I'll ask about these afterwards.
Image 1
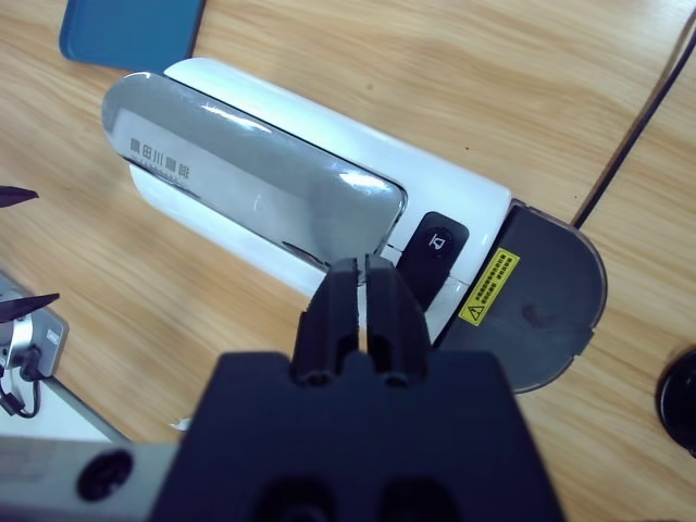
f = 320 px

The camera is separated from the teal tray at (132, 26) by 42.2 cm.
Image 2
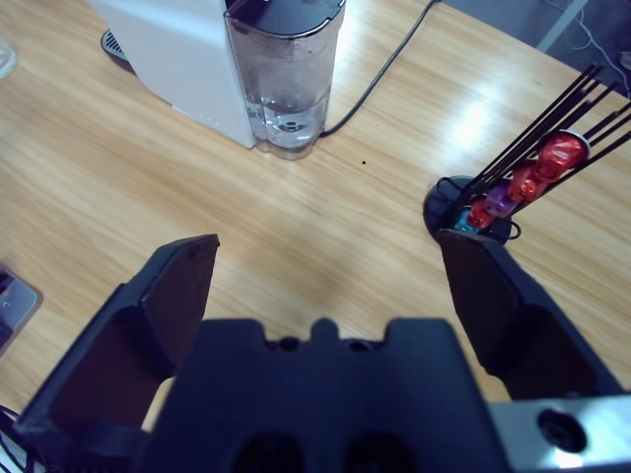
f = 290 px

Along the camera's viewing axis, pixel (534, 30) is 159.7 cm out.
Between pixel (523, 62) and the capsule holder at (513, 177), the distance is 35.9 cm.
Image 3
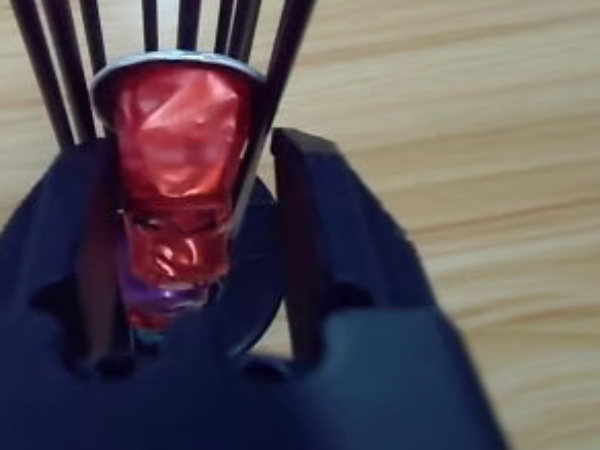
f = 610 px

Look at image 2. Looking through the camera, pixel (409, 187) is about 38.4 cm away.
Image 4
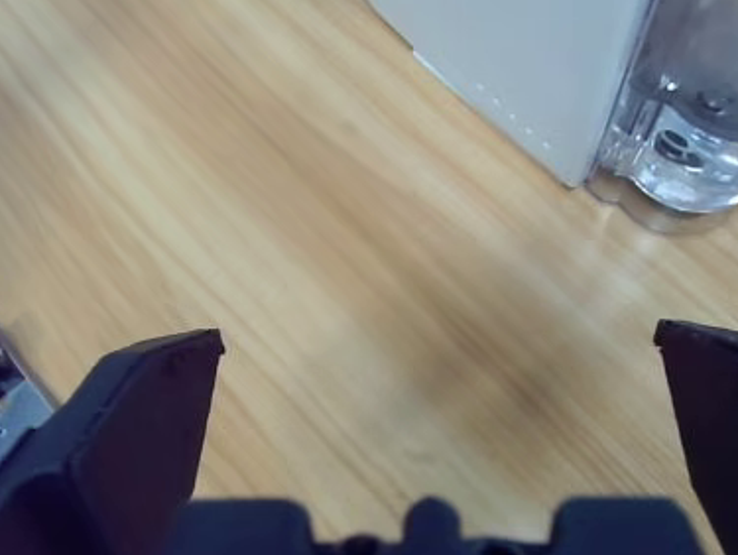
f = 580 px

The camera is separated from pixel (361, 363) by 29.2 cm.
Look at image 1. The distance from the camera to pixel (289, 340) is 39.8 cm.
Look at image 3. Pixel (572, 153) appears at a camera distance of 32.6 cm.
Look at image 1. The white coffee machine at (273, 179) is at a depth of 15.2 cm.
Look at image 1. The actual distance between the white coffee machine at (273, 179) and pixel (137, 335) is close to 42.3 cm.
